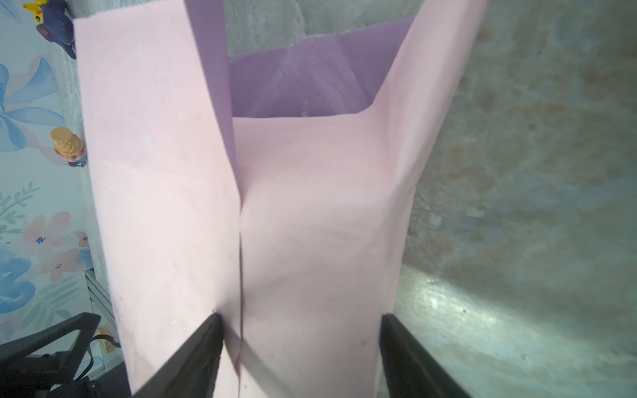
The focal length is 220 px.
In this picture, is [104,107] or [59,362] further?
[59,362]

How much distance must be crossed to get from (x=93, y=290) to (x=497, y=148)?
0.75 m

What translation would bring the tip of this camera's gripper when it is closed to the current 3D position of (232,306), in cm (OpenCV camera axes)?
(-2.8, -1.2, -1.0)

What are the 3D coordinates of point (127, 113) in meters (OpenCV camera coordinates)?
(-0.067, -0.030, 0.085)

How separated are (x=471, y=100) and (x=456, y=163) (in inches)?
0.97

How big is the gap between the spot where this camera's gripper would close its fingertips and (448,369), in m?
0.09

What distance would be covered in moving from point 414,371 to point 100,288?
26.04 inches

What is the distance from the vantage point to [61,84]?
0.40 meters

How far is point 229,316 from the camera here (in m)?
0.09

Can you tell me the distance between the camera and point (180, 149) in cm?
7.5

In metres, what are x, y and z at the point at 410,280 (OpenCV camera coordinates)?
(0.057, 0.041, 0.121)

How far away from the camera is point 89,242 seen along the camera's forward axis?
1.590ft

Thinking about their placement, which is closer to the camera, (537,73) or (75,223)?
(537,73)

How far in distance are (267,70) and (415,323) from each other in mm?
168

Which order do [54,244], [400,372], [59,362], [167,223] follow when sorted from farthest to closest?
[54,244] → [59,362] → [167,223] → [400,372]

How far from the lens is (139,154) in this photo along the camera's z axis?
3.46 inches

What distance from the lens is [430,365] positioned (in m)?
0.06

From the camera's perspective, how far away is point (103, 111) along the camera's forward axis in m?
0.10

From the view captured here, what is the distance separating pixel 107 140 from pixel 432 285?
167 millimetres

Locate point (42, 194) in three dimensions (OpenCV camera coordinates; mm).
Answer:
(-528, -9, 450)

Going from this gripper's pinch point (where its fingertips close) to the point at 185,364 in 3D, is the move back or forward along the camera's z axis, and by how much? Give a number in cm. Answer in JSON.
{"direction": "back", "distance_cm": 2.5}

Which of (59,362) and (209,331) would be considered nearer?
(209,331)

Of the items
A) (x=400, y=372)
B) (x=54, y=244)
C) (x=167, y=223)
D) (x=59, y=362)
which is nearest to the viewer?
(x=400, y=372)

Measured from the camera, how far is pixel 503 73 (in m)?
0.09

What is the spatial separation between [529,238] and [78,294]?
790 mm

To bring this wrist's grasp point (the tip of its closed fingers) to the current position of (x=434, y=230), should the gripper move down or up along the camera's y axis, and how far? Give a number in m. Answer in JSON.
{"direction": "up", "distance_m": 0.036}

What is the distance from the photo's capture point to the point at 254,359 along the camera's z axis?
88 mm
